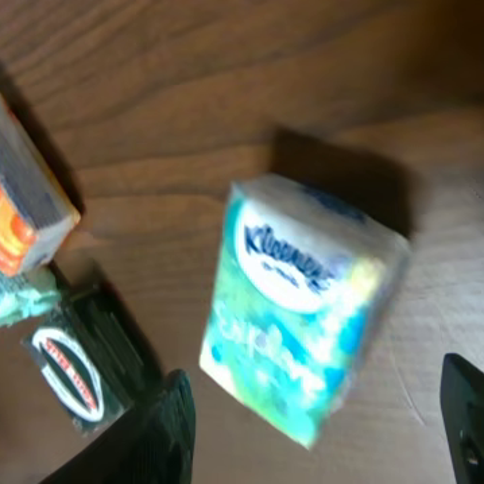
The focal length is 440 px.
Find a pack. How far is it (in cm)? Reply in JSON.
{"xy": [302, 322], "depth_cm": 12.0}
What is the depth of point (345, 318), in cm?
11.4
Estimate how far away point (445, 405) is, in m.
0.092
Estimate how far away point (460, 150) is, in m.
0.116
